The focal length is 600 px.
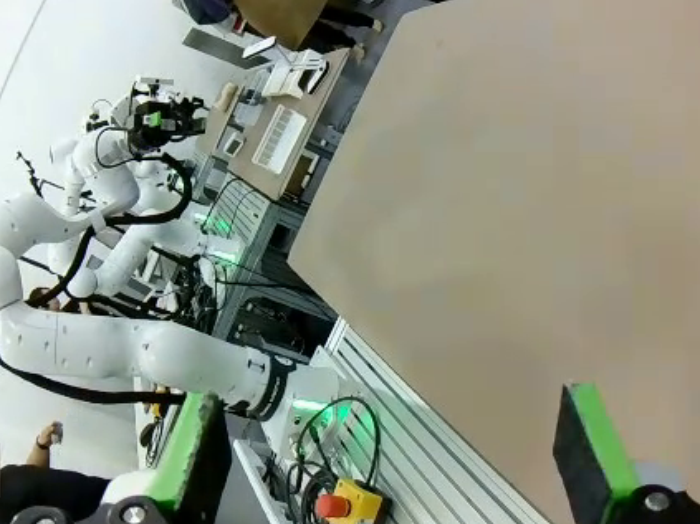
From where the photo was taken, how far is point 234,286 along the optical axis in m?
2.155

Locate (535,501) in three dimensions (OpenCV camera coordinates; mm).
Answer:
(163, 214, 486)

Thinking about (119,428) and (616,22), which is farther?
(119,428)

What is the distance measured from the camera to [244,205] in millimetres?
2454

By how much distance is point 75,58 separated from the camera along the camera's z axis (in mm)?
3746

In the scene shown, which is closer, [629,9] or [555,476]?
[555,476]

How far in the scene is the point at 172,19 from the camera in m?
3.844

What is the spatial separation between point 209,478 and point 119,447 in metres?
4.245

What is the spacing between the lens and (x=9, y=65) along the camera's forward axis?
359.9 centimetres

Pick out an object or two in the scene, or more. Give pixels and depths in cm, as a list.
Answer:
- red button (343,504): 86.1 cm

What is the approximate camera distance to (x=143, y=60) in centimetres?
389.7

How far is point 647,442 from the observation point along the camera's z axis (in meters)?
0.413

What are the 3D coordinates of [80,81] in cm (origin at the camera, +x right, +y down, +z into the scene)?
(-192.2, -126.2, 382.0)

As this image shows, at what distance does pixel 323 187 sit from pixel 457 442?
0.624 m

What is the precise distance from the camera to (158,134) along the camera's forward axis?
113.6 centimetres

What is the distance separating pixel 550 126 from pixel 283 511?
2.894ft

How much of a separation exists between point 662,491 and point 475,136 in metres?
0.734

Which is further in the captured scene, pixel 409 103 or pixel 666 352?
pixel 409 103
